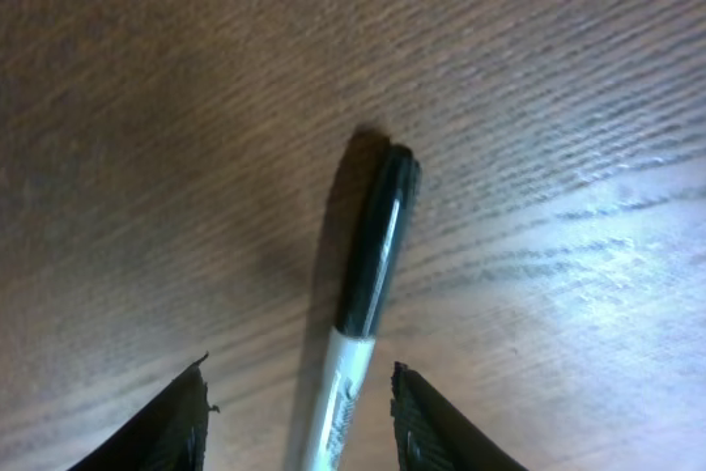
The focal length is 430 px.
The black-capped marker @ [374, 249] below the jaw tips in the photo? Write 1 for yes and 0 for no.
0

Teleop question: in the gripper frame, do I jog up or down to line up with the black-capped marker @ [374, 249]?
up

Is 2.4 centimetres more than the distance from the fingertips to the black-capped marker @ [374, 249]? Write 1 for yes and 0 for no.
0

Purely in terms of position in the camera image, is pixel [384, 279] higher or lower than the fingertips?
higher

